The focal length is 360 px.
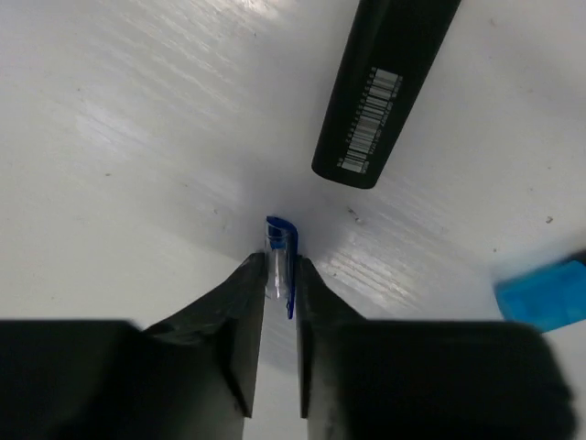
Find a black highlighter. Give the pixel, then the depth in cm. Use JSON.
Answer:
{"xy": [385, 82], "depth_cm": 10.2}

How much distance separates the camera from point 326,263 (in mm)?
146

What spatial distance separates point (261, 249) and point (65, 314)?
9.8cm

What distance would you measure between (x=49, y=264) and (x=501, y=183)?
0.597 feet

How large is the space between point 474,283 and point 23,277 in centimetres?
19.2

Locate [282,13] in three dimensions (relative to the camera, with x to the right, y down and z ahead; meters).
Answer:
(-0.003, -0.063, 0.107)

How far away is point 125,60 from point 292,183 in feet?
0.222

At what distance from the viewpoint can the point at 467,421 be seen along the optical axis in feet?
0.094

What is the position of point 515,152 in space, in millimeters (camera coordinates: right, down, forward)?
(78, -25, 125)

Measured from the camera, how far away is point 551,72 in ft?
0.371

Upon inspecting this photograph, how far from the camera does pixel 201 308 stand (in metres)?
0.088

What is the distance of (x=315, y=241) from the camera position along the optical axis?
14.2 centimetres

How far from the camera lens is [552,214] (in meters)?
0.135

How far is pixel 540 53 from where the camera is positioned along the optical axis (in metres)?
0.111

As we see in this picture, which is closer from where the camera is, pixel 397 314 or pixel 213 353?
pixel 213 353

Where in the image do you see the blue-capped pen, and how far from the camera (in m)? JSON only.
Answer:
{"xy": [280, 256], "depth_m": 0.141}

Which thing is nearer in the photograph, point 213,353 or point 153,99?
point 213,353

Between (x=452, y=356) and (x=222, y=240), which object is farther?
(x=222, y=240)

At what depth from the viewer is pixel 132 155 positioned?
0.128 m
